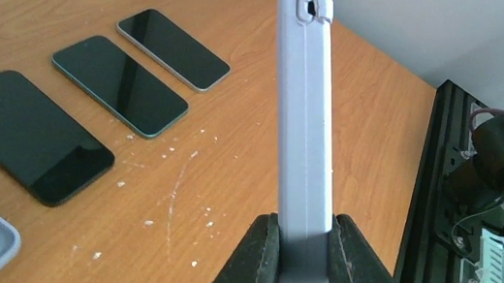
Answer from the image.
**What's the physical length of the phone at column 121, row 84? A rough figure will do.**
15 centimetres

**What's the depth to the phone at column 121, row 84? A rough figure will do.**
43 centimetres

